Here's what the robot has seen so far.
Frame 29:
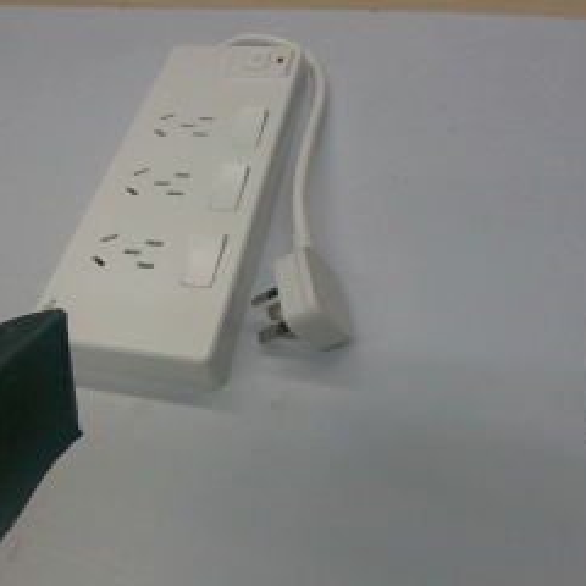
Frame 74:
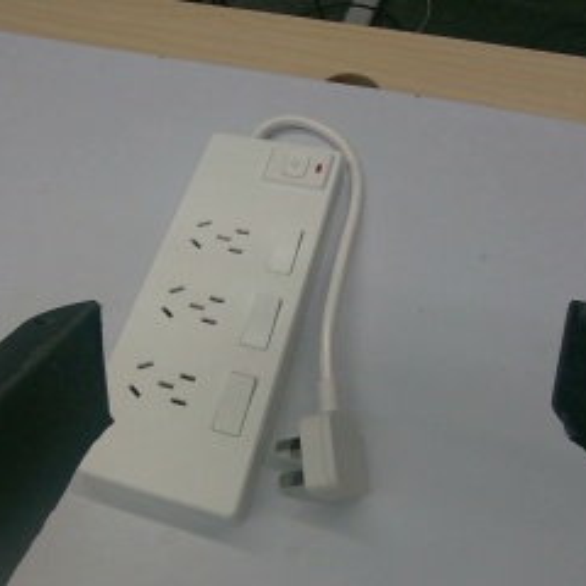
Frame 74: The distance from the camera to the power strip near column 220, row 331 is 0.270 metres.
